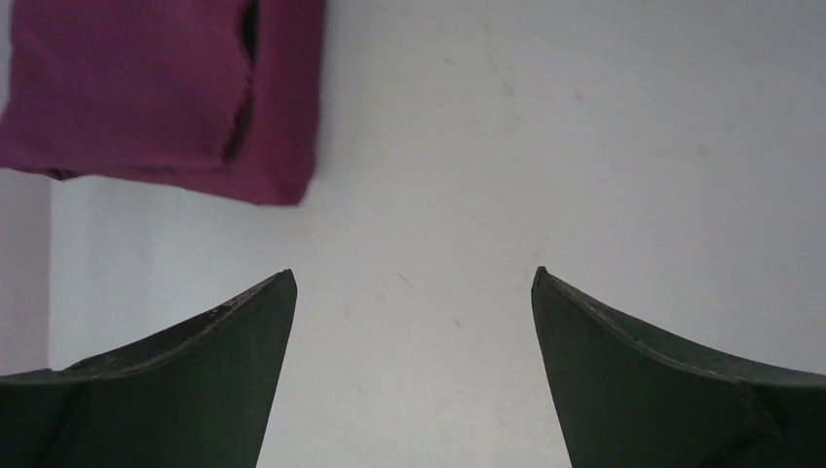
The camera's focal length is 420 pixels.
- Is the cloth at (x=165, y=88) less than 24 centimeters away from the gripper tips or not?
a: No
b: Yes
- a
